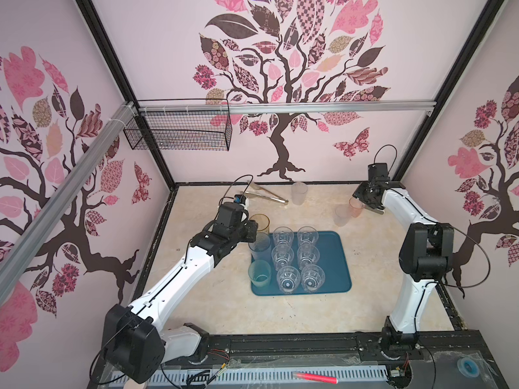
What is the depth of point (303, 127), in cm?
105.0
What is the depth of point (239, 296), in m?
0.873
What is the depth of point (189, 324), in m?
0.675
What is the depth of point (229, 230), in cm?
60.0
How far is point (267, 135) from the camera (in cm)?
106.6
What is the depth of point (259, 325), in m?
0.808
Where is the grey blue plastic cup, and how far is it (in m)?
(259, 250), 0.926 m
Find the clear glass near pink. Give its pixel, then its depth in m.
(283, 236), 1.008 m
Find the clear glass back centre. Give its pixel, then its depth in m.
(312, 277), 0.898 m
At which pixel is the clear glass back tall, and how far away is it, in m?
(299, 189), 1.123 m
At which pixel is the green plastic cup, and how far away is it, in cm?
(259, 271), 86.8 cm
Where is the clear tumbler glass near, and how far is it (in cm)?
(306, 254), 94.2 cm
